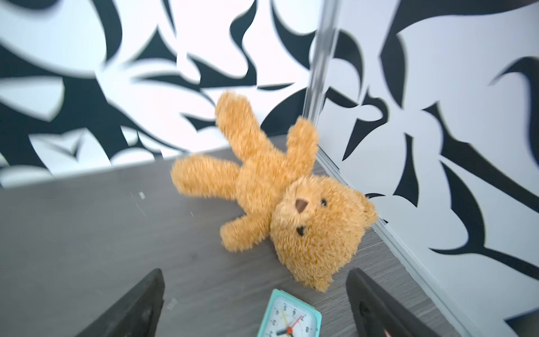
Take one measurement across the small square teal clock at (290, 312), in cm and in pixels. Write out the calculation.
Physical size ~ 6.4 cm
Edge pixels: (265, 312), (320, 312)
Apparent size = 320 - 265 = 55 px
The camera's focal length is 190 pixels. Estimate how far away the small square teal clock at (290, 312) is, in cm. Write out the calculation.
Distance from the camera = focal length * physical size / apparent size = 190 * 6.4 / 55 = 22.1 cm
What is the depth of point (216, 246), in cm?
31.6
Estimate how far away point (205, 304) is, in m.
0.256
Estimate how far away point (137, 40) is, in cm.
35.6
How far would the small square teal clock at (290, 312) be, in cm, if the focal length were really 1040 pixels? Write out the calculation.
Distance from the camera = focal length * physical size / apparent size = 1040 * 6.4 / 55 = 121.0 cm
